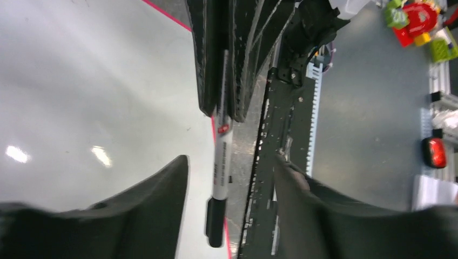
**Question:** What's the sideways correction so the jaws line up with the marker near [223, 121]? Answer in a sentence.
**Answer:** The lateral shift required before the jaws line up with the marker near [223, 121] is 0.3 cm left.

**Question:** If I'm looking through this camera, how far away is the marker near [223, 121]? Answer in a sentence.
**Answer:** The marker near [223, 121] appears at a camera distance of 12.5 cm.

